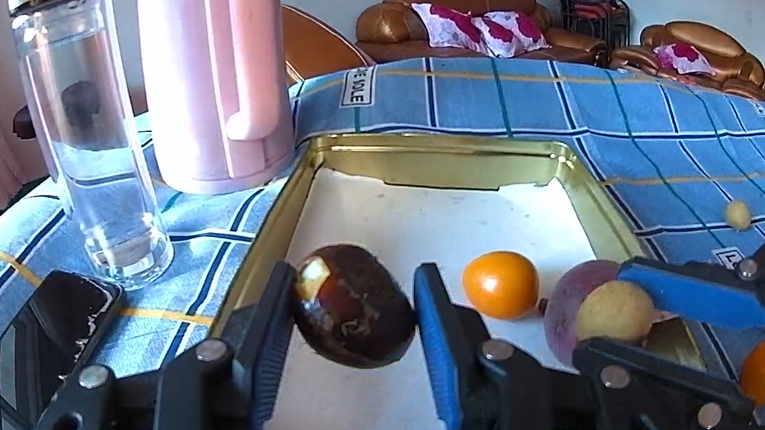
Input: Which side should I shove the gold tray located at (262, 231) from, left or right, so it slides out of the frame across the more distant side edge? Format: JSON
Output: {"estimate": "left"}
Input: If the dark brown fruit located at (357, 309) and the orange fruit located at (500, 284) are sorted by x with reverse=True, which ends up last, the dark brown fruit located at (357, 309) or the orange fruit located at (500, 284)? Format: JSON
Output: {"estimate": "the dark brown fruit"}
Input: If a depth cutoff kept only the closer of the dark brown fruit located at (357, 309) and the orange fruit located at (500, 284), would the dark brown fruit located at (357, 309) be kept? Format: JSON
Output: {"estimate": "yes"}
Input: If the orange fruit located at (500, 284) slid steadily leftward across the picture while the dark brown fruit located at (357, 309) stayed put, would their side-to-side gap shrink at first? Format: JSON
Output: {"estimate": "yes"}
